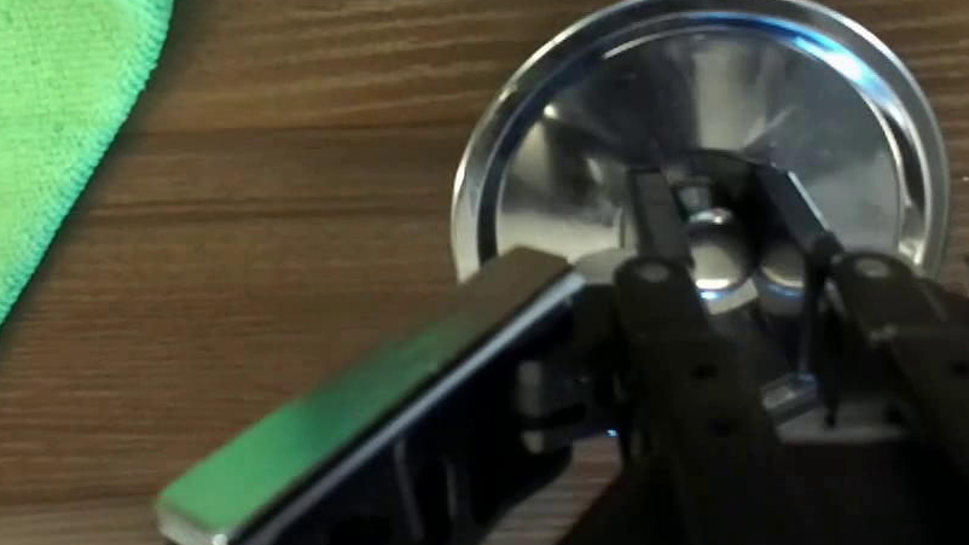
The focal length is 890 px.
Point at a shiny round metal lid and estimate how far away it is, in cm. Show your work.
Pixel: (731, 69)
Endpoints: (474, 132), (938, 128)
Span in pixels = √((938 − 474)² + (132 − 128)²) = 464 px
Physical span ≈ 10.0 cm
Depth = focal length × physical span ÷ span in pixels = 890 × 10.0 ÷ 464 = 19.2 cm
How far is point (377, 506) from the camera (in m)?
0.089
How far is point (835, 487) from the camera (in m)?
0.087
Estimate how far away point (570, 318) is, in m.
0.119
